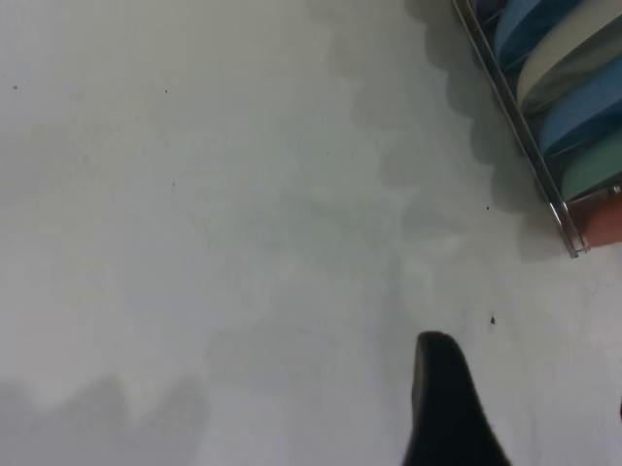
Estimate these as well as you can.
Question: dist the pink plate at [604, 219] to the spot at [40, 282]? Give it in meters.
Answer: about 0.361 meters

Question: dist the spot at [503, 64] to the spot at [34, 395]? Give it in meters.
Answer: about 0.375 meters

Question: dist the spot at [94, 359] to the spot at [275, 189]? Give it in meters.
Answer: about 0.129 meters

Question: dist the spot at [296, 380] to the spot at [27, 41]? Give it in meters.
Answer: about 0.207 meters

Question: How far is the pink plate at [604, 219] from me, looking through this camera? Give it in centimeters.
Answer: about 42.1 centimeters

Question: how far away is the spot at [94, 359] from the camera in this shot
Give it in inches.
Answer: about 10.1 inches

